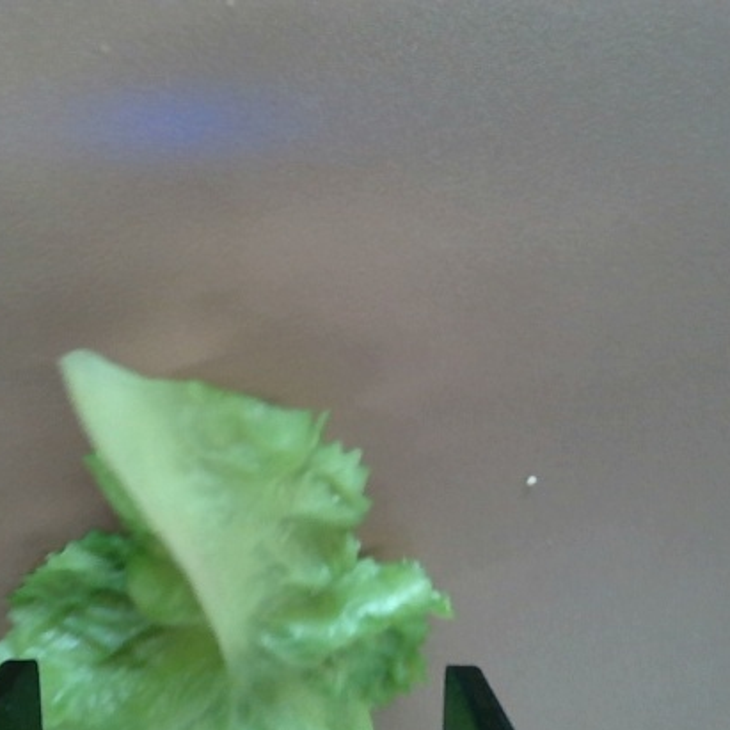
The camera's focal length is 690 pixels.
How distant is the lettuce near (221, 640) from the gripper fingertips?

2.8cm

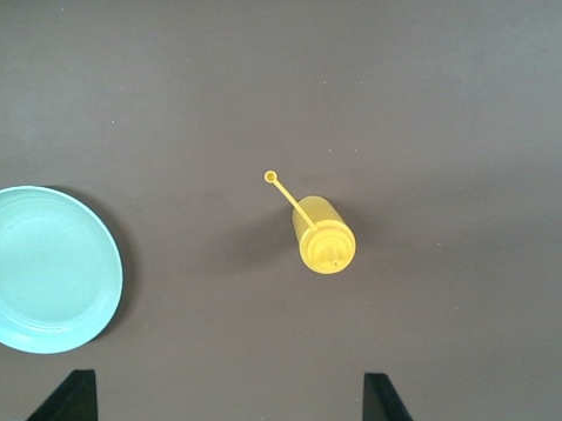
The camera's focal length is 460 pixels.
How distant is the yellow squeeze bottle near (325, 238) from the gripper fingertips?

22.3cm

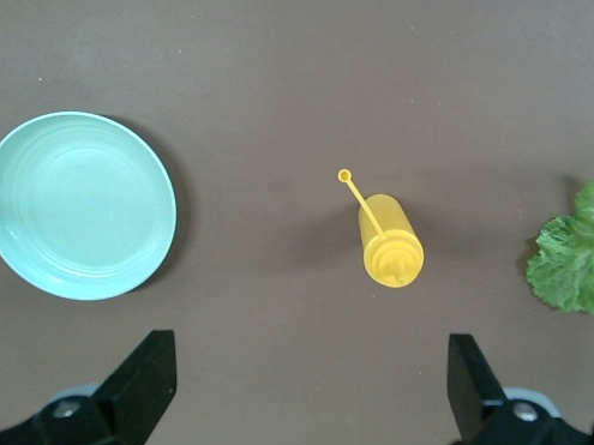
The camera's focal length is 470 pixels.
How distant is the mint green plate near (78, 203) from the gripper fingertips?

43.1cm

